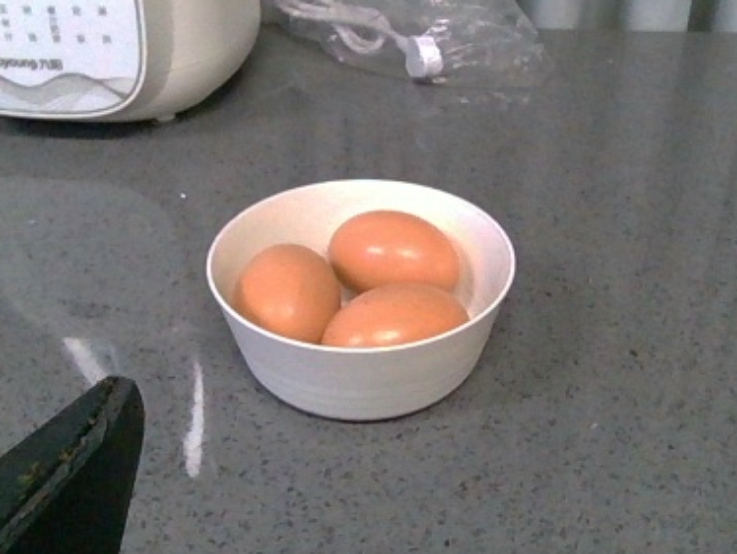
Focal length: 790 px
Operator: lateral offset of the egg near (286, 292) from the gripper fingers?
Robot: 1.7 in to the left.
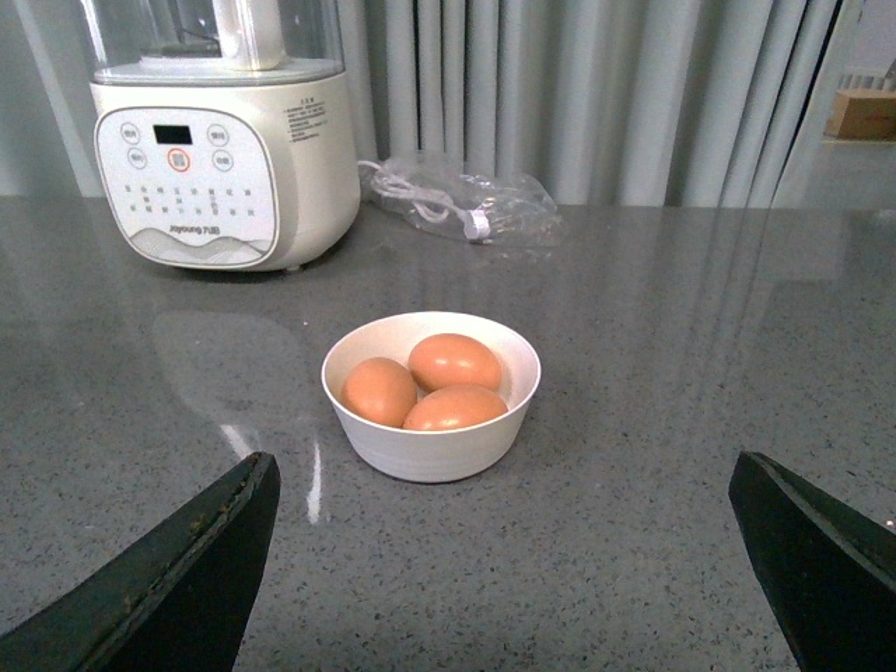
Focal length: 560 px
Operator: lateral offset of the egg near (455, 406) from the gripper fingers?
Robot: 0.2 in to the left.
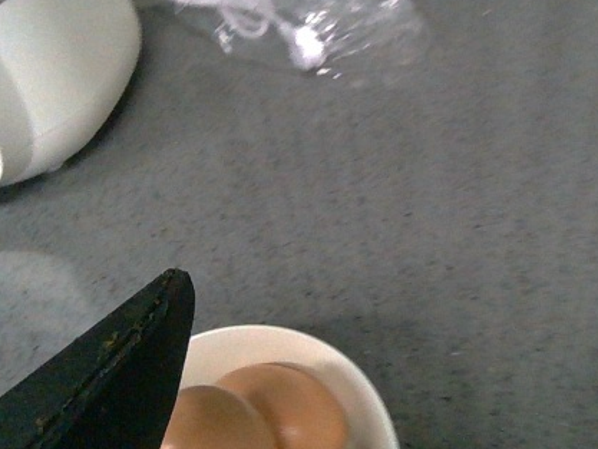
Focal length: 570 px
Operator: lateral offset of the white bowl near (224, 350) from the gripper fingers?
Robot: 2.5 in to the left.
